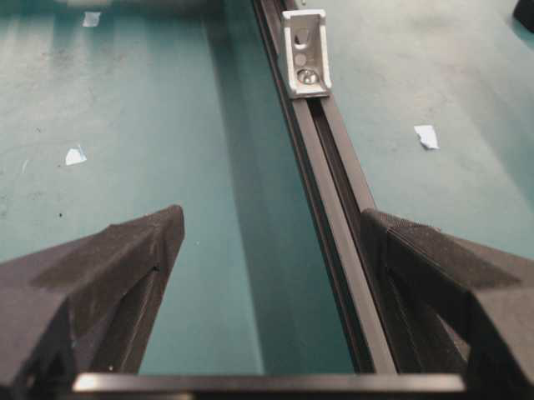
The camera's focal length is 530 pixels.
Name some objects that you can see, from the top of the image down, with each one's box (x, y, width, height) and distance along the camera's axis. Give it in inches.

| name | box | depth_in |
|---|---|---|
| silver metal bracket | [279, 10, 52, 88] | 9.6 |
| white paper scrap | [83, 12, 18, 16] | 13.2 |
| white paper scrap | [414, 125, 26, 24] | 11.0 |
| white paper scrap | [65, 144, 22, 22] | 10.0 |

